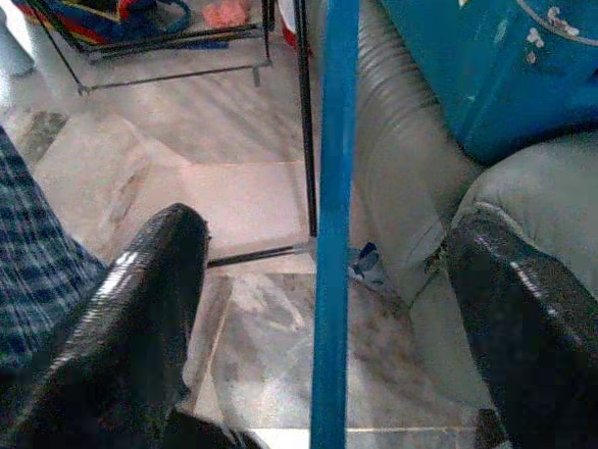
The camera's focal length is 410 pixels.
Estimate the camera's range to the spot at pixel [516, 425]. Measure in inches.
2.8 inches
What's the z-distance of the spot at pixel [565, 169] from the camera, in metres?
0.333 metres
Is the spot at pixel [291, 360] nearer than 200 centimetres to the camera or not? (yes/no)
yes
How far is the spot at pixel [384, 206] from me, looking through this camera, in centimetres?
57.1 centimetres
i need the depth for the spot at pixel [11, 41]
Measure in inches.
44.9 inches
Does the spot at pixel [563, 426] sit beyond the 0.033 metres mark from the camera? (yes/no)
yes
